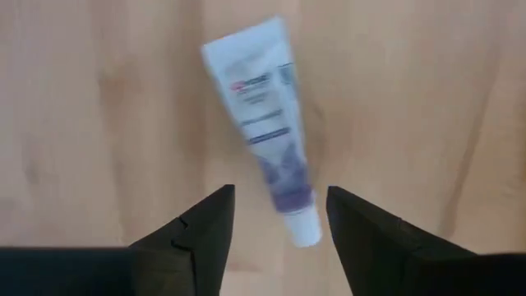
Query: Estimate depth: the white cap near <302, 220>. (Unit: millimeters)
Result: Approximately 122 mm
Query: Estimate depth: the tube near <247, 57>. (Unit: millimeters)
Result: Approximately 118 mm
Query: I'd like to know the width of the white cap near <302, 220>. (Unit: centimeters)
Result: Approximately 1.5 cm
